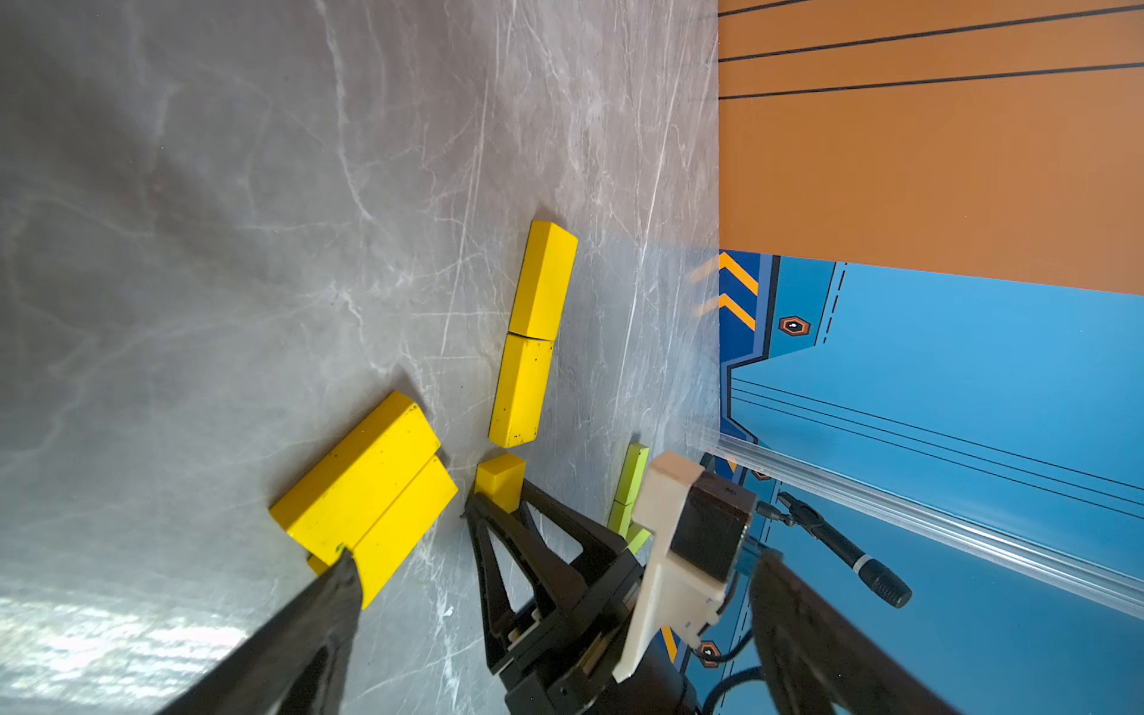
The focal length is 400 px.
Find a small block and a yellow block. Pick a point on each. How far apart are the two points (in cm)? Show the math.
Small block: pixel (498, 472), depth: about 23.0 cm
Yellow block: pixel (550, 254), depth: about 22.2 cm
Offset in the image plane: about 11.9 cm
Depth offset = 23.0 - 22.2 = 0.8 cm
Straight-line distance = sqrt(offset in the image plane^2 + depth offset^2) = sqrt(11.9^2 + 0.8^2) = 11.9 cm
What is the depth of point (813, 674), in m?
0.080
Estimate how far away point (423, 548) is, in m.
0.211
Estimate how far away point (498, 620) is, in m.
0.217
